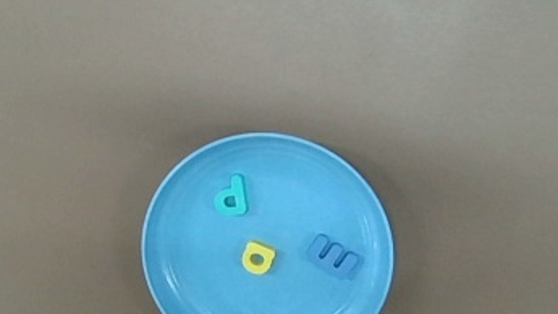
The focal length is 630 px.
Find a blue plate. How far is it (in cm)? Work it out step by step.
Pixel: (267, 235)
Edge pixels: (143, 251), (392, 251)
Span in pixels = 392 - 143 = 249 px
Physical span ~ 19.5 cm
Distance from the camera = focal length * physical span / span in pixels = 630 * 19.5 / 249 = 49.3 cm
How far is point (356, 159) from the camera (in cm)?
48.1
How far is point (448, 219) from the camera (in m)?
0.482
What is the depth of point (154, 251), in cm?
50.9
